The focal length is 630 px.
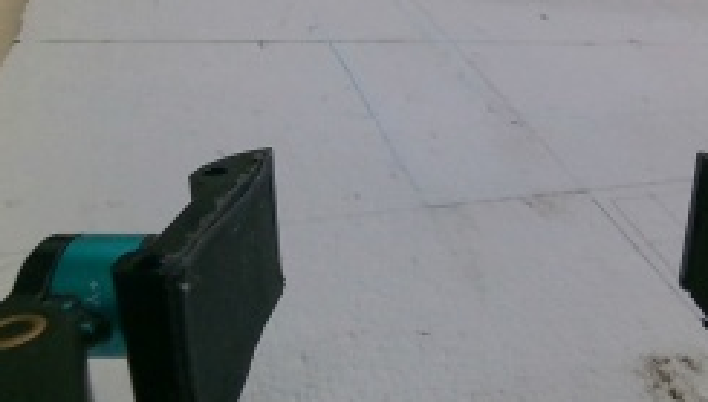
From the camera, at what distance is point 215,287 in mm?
76

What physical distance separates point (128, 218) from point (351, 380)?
85 mm

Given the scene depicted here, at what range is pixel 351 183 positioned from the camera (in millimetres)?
218

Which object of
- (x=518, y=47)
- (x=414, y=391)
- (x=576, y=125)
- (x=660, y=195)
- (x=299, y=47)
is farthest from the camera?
(x=518, y=47)

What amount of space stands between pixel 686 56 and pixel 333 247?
27.8 centimetres

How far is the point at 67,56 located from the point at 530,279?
0.204m

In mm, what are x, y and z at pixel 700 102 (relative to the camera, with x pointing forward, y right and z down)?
(301, 177, -50)

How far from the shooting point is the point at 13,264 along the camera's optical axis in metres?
0.176

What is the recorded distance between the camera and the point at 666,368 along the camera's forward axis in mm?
167

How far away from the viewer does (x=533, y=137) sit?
0.842 ft

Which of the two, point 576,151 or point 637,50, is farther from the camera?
point 637,50

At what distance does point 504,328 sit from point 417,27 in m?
0.205

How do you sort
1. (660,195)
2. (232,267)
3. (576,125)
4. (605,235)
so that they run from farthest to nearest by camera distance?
(576,125) > (660,195) > (605,235) > (232,267)

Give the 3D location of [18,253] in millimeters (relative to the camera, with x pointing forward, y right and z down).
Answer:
(180, -89, 14)

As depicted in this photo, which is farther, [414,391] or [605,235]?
[605,235]

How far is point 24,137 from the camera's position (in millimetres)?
220

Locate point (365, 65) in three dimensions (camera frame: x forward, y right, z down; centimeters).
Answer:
(29.0, 0.6, -6.3)

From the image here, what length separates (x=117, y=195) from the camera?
0.660 ft

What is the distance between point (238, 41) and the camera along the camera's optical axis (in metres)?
0.294

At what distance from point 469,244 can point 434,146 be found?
0.185 ft

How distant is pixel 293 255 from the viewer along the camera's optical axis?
0.189 metres

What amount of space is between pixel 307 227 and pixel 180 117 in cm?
7.5
